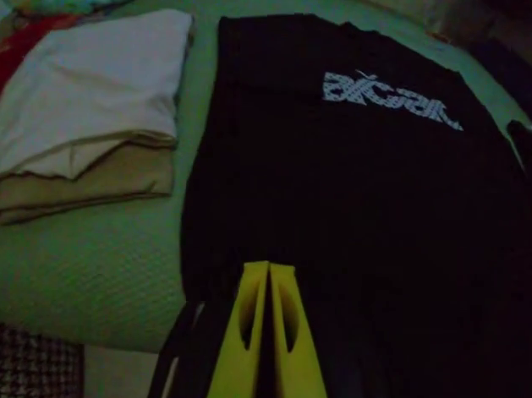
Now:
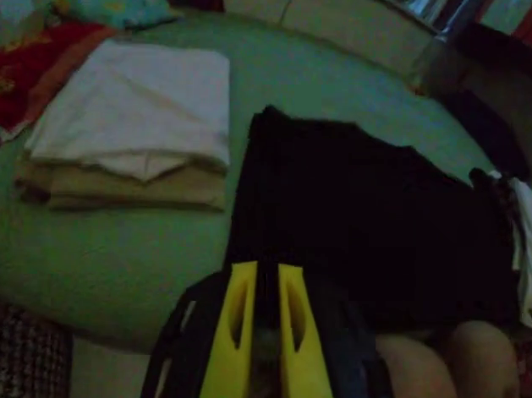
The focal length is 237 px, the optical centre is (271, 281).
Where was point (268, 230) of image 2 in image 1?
[221, 214]
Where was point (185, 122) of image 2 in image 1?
[117, 98]
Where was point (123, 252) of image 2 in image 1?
[66, 261]
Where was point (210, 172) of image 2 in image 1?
[153, 150]
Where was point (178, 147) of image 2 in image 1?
[105, 129]
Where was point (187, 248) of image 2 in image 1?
[126, 248]
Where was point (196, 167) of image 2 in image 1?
[134, 147]
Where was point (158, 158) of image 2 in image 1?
[85, 147]
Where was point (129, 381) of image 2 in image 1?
[138, 367]
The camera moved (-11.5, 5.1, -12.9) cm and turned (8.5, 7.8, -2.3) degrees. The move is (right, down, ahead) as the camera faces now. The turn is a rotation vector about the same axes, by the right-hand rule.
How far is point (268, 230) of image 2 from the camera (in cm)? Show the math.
Same point in image 1: (221, 214)
Lens distortion: small
Corrected for the turn = (221, 214) rotated by (-8.5, -7.8, 2.3) degrees = (190, 246)
Parallax in x = 190 - 268 = -78 px
Pixels from centre = 190 - 271 = -81 px
Depth = (focal length * move right - pixels from centre * move ahead) / parallax = (237 * (-11.5) - (-81) * (-12.9)) / (-78) = (-2725.5 - 1044.9) / (-78) = -3770.4 / (-78) = 48.3 cm
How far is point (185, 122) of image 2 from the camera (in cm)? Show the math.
Same point in image 1: (117, 98)
Lens distortion: too large to triangulate
Estimated depth ~ 42.5 cm
